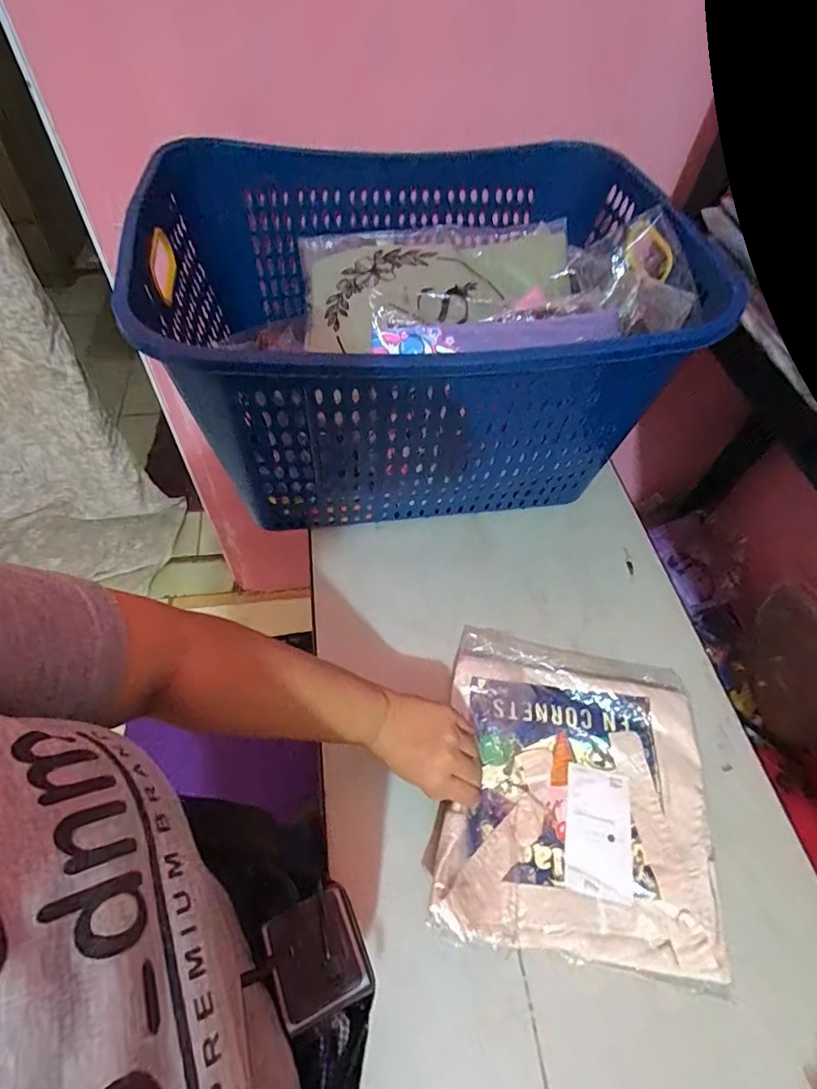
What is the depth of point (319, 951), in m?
0.271
